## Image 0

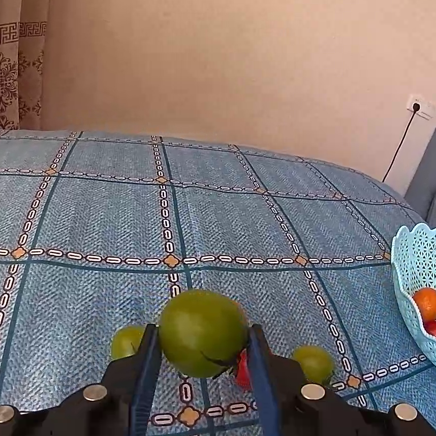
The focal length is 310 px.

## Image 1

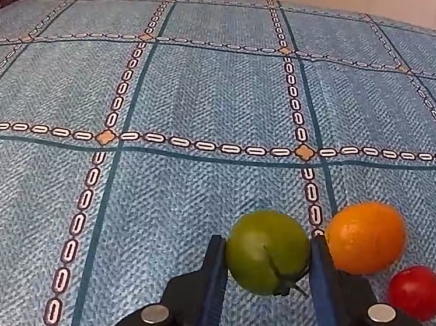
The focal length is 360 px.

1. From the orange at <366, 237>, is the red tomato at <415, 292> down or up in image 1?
Down
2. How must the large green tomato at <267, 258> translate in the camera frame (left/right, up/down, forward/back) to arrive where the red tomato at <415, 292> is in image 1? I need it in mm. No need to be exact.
Right: 71 millimeters, down: 31 millimeters, forward: 40 millimeters
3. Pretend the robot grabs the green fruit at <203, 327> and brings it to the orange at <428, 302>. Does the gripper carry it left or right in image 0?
Right
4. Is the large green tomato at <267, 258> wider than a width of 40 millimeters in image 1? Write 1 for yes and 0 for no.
0
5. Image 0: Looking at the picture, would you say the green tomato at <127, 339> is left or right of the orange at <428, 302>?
Left
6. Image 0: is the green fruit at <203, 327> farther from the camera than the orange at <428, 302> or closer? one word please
Closer
